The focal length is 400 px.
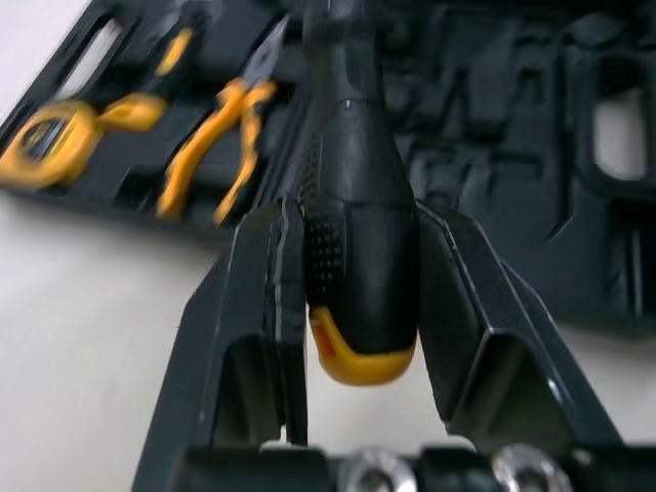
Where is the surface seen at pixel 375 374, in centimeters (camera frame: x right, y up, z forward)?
(1.0, -2.5, 7.7)

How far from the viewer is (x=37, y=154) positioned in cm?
23.0

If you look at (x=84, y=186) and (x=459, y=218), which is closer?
(x=459, y=218)

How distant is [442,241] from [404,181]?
19 millimetres

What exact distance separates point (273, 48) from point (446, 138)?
117mm

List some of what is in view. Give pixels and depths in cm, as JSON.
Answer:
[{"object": "yellow end cap", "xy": [367, 367], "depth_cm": 7.6}]

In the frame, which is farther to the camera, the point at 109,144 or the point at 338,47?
the point at 109,144

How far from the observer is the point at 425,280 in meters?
0.076

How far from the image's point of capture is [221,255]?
67 millimetres

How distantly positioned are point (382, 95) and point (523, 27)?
0.190 meters

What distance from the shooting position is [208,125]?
0.732 ft

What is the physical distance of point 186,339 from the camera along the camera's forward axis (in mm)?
56

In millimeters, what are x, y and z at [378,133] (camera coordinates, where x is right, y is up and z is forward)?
(12, 25, 88)

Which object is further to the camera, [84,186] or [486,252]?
[84,186]

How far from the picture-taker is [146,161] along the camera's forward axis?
0.222m

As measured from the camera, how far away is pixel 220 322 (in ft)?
0.185

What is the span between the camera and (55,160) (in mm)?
226

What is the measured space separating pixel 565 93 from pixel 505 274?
19.5cm
